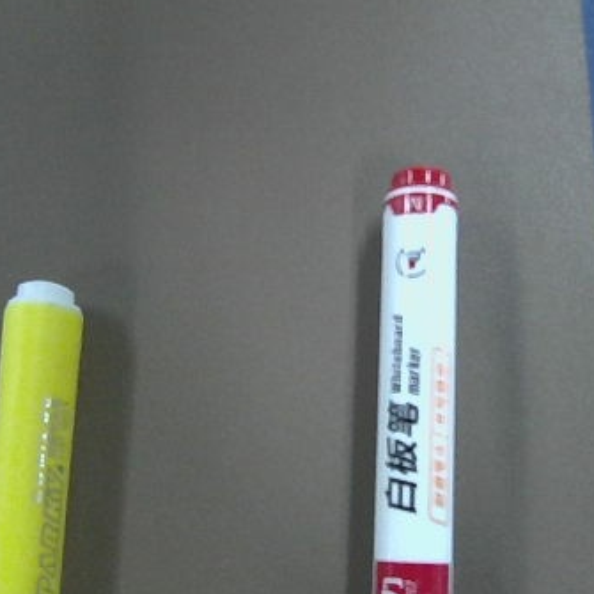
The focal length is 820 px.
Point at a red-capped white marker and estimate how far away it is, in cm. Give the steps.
Pixel: (419, 497)
Edges: (377, 473), (453, 473)
Size in pixels = 453 − 377 = 76 px
Actual size ≈ 1.5 cm
Distance from the camera = focal length × actual size ÷ size in pixels = 820 × 1.5 ÷ 76 = 16.2 cm
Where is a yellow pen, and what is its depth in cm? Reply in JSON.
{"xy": [27, 550], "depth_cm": 15.9}
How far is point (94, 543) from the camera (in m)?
0.17
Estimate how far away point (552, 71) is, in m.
0.19
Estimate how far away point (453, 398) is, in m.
0.16
